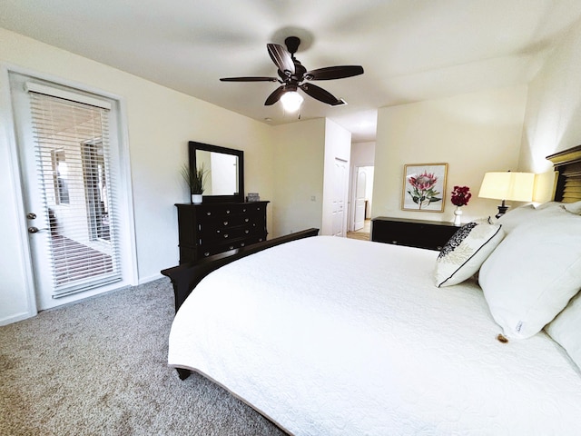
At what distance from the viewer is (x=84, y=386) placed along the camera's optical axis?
4.98ft

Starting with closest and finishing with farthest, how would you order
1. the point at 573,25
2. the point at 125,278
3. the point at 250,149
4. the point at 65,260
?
the point at 573,25 < the point at 65,260 < the point at 125,278 < the point at 250,149

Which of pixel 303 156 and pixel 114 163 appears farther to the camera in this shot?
pixel 303 156

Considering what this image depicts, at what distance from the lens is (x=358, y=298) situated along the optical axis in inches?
44.9

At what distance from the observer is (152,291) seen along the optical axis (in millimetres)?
2893

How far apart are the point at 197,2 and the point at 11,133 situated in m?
2.02

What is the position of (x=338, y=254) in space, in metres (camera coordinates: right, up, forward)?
(0.38, -0.30, 1.90)

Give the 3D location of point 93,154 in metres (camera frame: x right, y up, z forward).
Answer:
(-2.23, 0.71, 2.67)

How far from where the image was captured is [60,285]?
98.6 inches

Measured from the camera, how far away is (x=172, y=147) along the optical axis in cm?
333

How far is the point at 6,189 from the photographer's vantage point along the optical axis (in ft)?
6.97

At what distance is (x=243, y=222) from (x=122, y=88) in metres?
2.27

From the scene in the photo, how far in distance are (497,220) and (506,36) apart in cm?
164

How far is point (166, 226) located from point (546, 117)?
14.8ft

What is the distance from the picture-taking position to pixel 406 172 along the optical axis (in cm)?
363

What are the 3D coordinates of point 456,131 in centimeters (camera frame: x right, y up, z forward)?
(229, 120, 327)

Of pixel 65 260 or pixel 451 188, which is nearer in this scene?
pixel 65 260

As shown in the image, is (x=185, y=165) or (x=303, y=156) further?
(x=303, y=156)

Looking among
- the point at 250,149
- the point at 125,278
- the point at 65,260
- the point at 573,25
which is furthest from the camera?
the point at 250,149

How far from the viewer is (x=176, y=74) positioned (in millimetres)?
2824

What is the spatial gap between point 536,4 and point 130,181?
4.03 m

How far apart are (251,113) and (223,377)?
3.98m

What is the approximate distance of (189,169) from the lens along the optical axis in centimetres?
351
